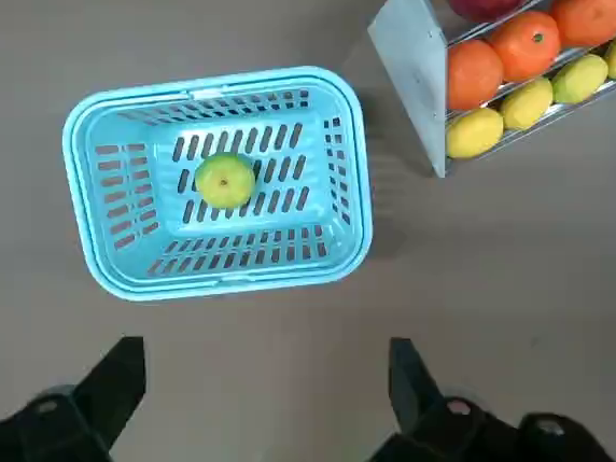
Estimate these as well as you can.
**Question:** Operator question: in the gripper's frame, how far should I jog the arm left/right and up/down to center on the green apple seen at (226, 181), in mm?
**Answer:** The sideways and vertical offset from the gripper's axis to the green apple seen at (226, 181) is 86 millimeters to the left and 36 millimeters up.

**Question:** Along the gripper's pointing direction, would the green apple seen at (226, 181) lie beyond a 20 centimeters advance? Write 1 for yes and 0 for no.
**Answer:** 1

